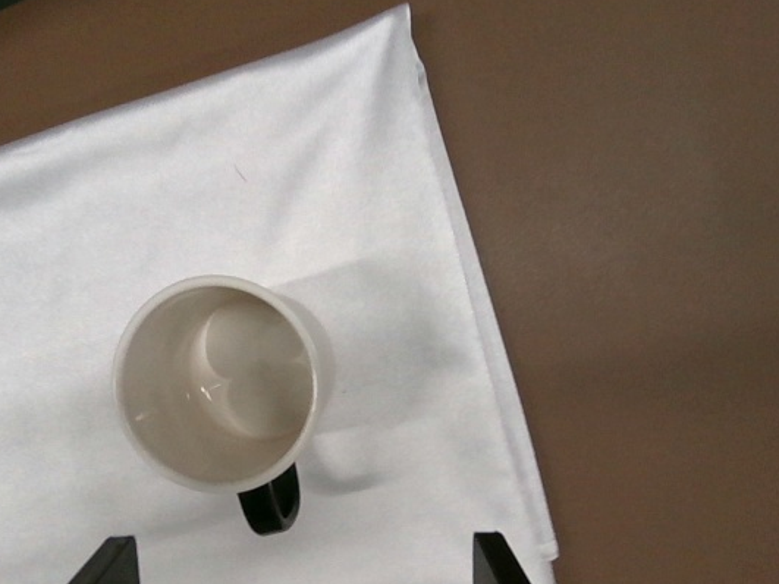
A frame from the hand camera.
Operator: In the image from the wrist camera, what shift lines the gripper up on the cup at (216, 363) in mm? Digits only. Count right and up as positive.
Robot: -63, 24
Operator: The shiny white cloth at (291, 172) is the target. How far do I shift sideways and vertically to align in mm? Digits only. Count right and up as positive.
Robot: -18, 133
Operator: how far ahead along the gripper direction is the shiny white cloth at (291, 172)
[mm] Digits only.
Robot: 175
Operator: How far ahead of the fingertips is the cup at (216, 363), measured along the gripper's pointing direction in mm? Digits only.
Robot: 172
